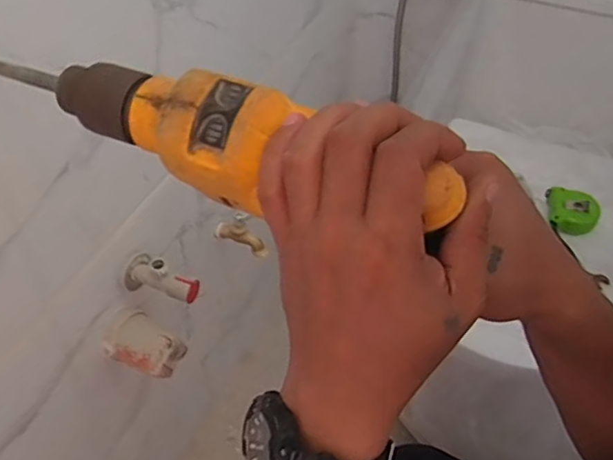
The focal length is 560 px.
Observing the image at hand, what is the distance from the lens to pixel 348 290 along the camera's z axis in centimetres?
23.3

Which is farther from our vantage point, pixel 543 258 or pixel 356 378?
pixel 543 258

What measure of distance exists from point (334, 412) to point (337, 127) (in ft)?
0.420

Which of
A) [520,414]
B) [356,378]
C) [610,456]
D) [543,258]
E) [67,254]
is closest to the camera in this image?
[356,378]

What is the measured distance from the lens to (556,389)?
1.255 feet

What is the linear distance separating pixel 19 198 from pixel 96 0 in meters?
0.175

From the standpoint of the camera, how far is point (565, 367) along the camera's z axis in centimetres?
35.6

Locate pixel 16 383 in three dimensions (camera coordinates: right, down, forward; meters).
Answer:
(-0.275, 0.146, 0.524)

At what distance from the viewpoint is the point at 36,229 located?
1.580ft

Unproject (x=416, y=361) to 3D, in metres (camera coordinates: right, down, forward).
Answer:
(0.047, 0.057, 0.240)

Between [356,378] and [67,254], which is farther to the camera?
[67,254]

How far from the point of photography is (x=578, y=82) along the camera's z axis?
87.7 cm

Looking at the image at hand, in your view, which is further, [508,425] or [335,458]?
[508,425]

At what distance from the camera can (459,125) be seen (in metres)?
0.928

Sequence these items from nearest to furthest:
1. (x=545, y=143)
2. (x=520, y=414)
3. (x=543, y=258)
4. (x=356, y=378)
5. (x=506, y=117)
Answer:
(x=356, y=378) → (x=543, y=258) → (x=520, y=414) → (x=545, y=143) → (x=506, y=117)

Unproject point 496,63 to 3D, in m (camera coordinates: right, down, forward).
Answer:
(0.314, -0.276, 0.921)

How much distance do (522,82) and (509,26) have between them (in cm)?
9.8

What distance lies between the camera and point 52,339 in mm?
548

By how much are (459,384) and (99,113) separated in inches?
23.10

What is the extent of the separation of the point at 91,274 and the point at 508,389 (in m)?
0.512

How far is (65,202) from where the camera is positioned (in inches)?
20.21

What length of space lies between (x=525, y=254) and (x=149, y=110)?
0.685 feet

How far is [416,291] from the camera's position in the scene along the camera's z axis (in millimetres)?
231
